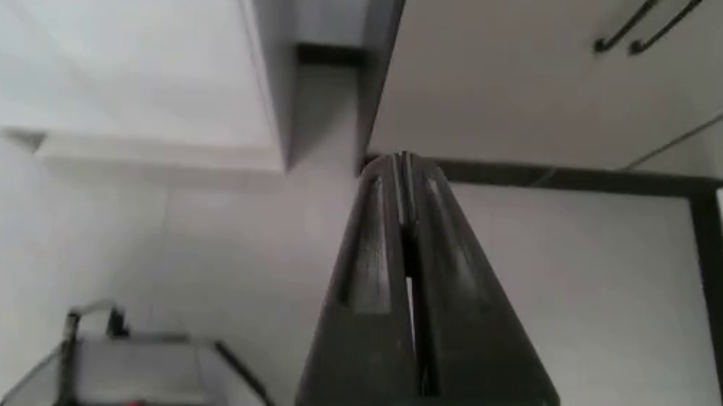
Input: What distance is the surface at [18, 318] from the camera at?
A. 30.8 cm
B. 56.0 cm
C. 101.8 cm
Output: C.
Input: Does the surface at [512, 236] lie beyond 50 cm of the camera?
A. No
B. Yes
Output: B.
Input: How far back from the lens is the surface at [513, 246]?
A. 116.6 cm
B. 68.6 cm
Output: A.
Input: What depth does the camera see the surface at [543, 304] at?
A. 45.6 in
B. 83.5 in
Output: A.
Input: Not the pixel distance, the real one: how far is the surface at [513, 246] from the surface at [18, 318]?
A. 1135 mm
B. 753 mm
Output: A.
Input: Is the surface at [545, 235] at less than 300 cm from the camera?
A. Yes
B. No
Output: A.
